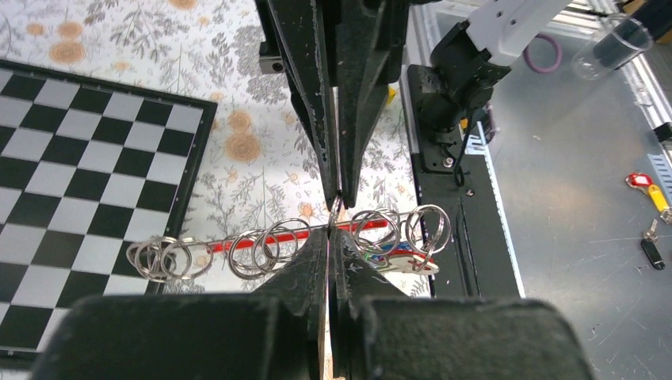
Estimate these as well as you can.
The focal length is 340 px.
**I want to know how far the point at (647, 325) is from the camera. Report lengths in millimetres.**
461

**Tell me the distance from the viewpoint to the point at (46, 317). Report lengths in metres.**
0.307

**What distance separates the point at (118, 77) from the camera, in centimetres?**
44.5

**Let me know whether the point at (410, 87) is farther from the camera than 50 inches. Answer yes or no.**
no

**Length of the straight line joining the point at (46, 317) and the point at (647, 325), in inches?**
27.9

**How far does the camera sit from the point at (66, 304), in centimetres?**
31.4

